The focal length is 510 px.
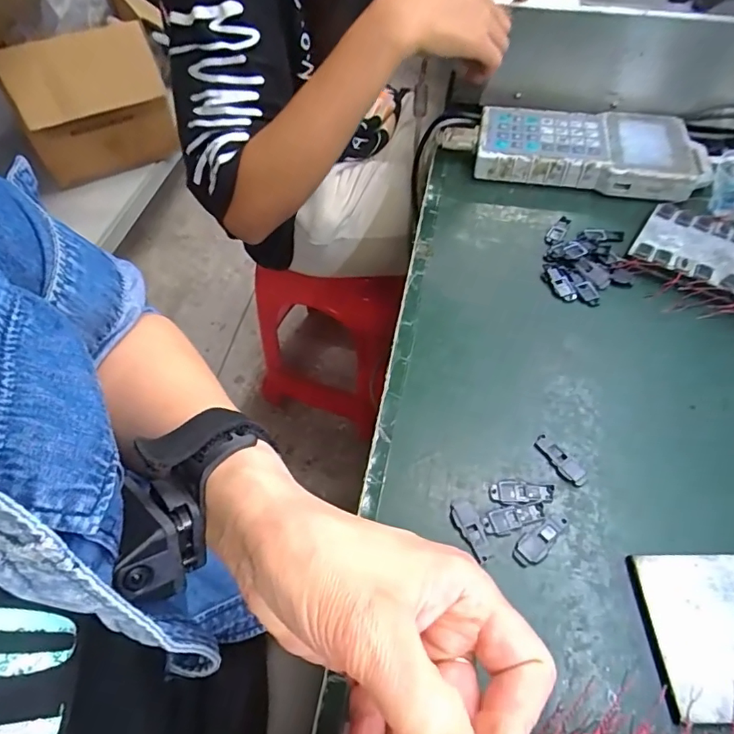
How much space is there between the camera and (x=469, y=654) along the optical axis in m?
0.191

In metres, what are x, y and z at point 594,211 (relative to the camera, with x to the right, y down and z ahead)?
(0.218, -0.148, 0.484)

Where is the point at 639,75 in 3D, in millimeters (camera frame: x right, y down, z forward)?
(291, -312, 542)

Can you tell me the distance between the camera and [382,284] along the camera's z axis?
2.685ft

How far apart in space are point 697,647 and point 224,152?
1.768 feet

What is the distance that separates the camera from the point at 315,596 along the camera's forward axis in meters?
0.174

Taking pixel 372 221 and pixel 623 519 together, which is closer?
pixel 623 519

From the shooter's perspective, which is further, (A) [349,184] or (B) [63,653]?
(A) [349,184]

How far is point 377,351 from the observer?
91.5cm

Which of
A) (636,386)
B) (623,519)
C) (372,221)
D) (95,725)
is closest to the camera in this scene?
(95,725)

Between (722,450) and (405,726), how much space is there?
0.303 meters

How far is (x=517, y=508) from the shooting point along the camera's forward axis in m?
0.320

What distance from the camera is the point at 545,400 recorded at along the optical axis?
0.364 metres

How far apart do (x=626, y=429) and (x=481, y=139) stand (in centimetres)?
32.2

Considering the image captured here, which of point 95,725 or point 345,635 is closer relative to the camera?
point 345,635

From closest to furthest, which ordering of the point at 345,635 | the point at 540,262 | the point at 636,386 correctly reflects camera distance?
1. the point at 345,635
2. the point at 636,386
3. the point at 540,262

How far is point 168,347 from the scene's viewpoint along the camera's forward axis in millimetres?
323

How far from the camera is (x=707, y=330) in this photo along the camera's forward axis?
39.7cm

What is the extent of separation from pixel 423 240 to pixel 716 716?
0.378m

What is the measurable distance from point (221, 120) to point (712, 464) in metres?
0.512

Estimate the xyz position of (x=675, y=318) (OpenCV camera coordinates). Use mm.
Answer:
(251, -40, 412)

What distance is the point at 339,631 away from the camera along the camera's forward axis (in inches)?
6.47

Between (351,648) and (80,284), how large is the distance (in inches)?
9.05
